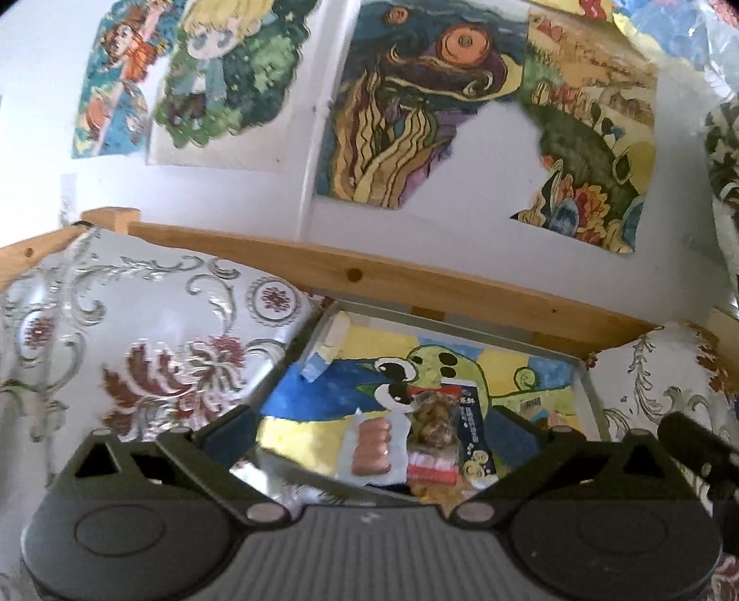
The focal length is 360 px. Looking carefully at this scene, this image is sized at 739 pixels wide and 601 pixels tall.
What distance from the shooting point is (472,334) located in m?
0.46

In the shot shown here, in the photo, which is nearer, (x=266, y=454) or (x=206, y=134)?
(x=266, y=454)

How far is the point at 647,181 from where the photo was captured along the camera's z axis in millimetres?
443

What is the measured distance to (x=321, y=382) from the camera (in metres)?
0.38

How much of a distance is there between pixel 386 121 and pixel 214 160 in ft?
0.89

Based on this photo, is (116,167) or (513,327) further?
(116,167)

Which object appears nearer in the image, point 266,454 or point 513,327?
point 266,454

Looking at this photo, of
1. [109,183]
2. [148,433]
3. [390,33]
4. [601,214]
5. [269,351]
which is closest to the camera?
[148,433]

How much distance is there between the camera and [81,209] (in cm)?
54.0

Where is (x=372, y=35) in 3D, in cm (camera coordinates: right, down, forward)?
(0.3, -39.5, 42.5)

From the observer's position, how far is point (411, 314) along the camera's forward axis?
0.48 metres

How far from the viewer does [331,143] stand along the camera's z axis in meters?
0.48

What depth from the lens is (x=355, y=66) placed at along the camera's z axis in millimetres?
442

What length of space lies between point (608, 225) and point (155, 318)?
0.64 meters

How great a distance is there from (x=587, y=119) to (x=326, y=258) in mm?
455

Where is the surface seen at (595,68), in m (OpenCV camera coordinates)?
(0.360, -0.382, 0.399)

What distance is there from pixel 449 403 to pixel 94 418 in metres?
0.35

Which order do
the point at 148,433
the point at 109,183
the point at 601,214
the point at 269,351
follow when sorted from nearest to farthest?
the point at 148,433
the point at 269,351
the point at 601,214
the point at 109,183

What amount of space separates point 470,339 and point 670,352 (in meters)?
0.29

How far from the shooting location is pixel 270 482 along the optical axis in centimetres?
28.4

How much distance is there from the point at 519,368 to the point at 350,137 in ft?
1.30

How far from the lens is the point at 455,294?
0.47 meters

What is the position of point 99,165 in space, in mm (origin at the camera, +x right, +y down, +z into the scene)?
(-523, -271, 510)
